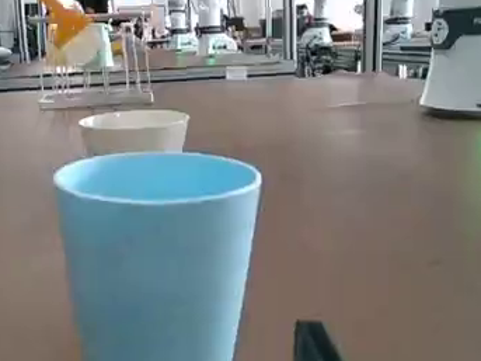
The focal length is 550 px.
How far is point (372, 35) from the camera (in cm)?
145.1
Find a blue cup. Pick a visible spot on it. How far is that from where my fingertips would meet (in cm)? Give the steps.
Where the fingertips would meet: at (137, 326), depth ≈ 15.6 cm
Blue cup: at (156, 225), depth ≈ 17.2 cm
Forward = object depth − fingertip depth = 17.2 − 15.6 = 1.6 cm
Right of the fingertips ≈ 0.5 cm
Down from the fingertips ≈ -2.7 cm
Straight-line distance = √(forward² + right² + down²) = √(1.6² + 0.5² + (-2.7)²) = 3.2 cm
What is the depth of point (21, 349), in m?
0.247
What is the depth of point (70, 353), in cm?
24.3
